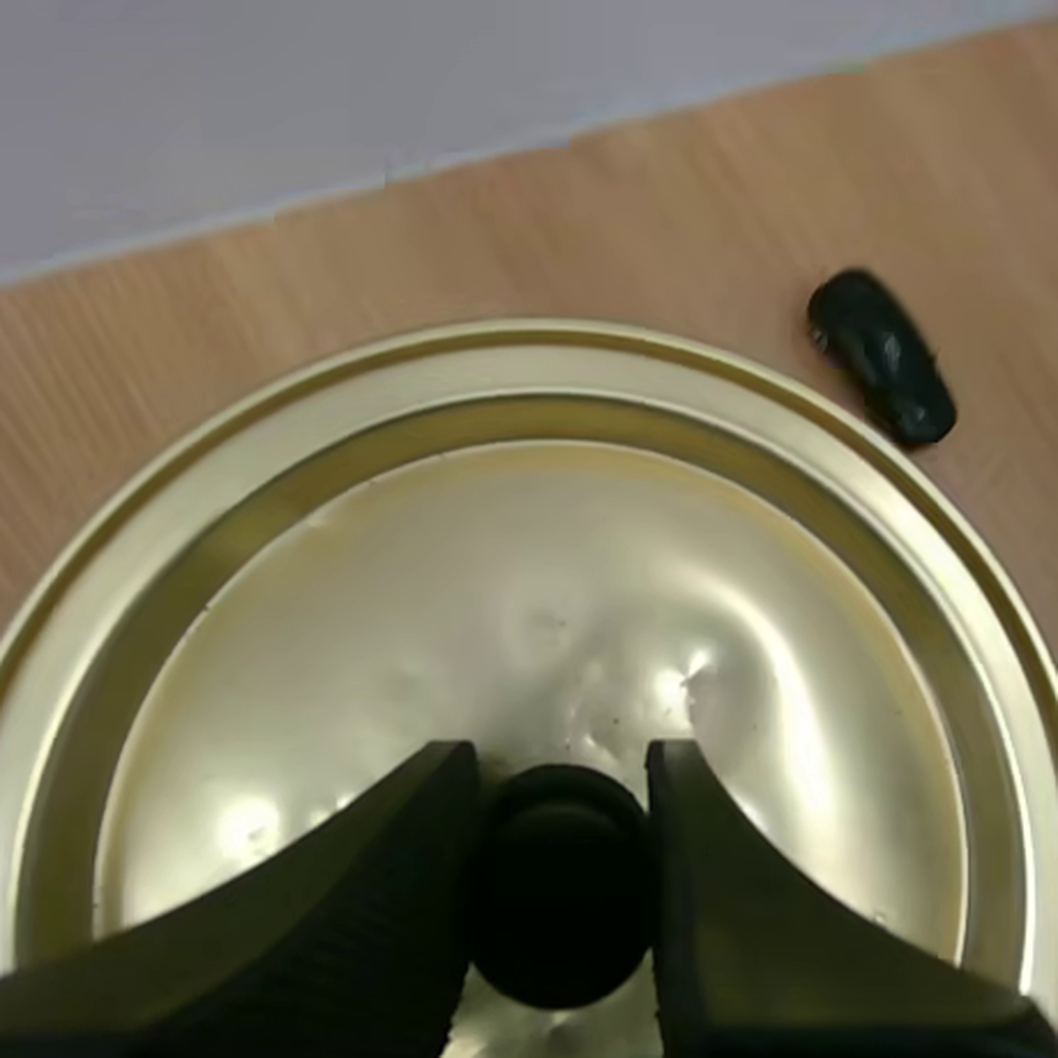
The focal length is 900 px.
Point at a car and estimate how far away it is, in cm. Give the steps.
Position in the image: (881, 356)
Edge pixels: (828, 282), (941, 439)
Span in pixels = √((941 - 828)² + (439 - 282)²) = 193 px
True span ≈ 6.7 cm
Depth = focal length × true span / span in pixels = 900 × 6.7 / 193 = 31.2 cm
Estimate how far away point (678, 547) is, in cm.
15.4
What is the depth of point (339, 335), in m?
0.280
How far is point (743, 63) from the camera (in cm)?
34.1
